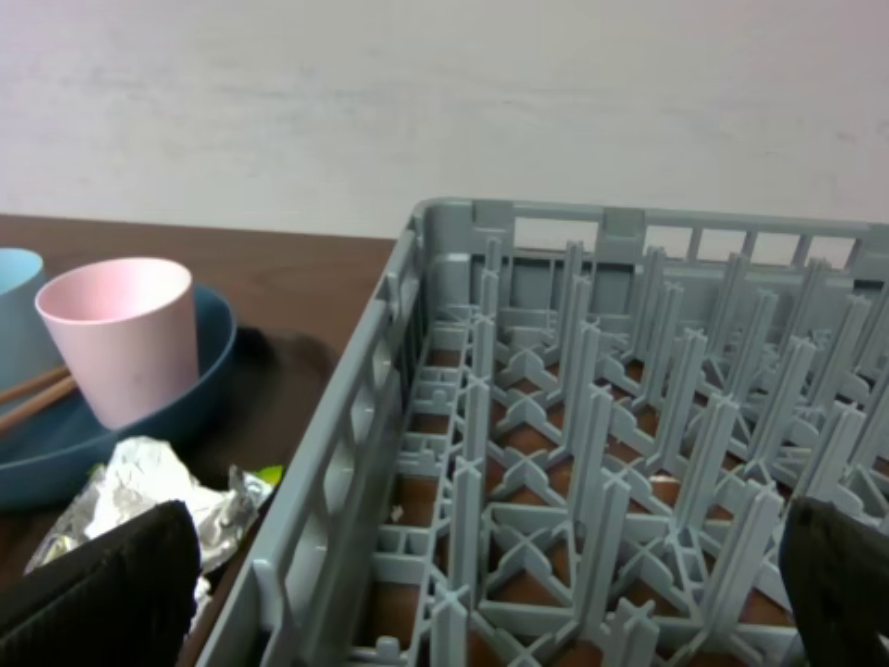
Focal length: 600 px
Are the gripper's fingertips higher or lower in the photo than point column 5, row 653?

In the photo, the gripper's fingertips appear higher than point column 5, row 653.

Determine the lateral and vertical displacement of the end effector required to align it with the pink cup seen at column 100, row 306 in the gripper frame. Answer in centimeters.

It's 21.3 cm to the left and 5.6 cm down in the gripper's frame.

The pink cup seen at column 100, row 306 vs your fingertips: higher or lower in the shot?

In the shot, the pink cup seen at column 100, row 306 appears higher than the fingertips.

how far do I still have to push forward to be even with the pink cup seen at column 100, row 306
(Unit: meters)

About 0.239 m along the axis.

